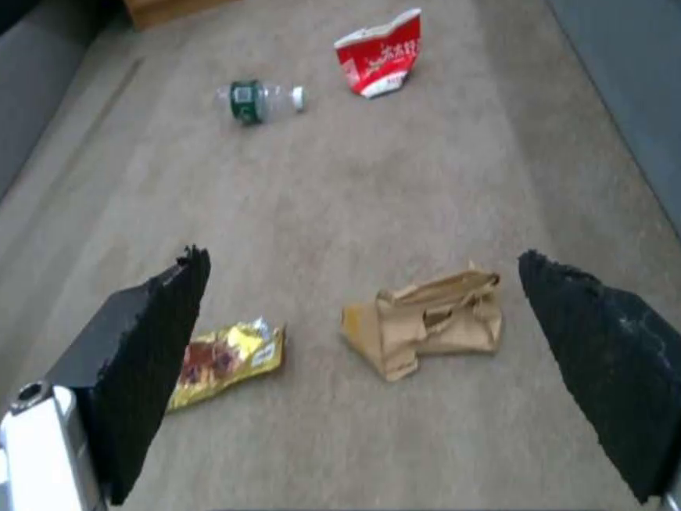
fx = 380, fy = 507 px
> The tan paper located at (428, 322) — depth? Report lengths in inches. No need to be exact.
17
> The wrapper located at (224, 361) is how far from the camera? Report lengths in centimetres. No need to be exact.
48
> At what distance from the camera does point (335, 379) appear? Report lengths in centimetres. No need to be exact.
44
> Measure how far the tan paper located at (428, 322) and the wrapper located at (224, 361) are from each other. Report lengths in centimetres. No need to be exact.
25
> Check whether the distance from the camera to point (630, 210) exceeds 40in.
No.
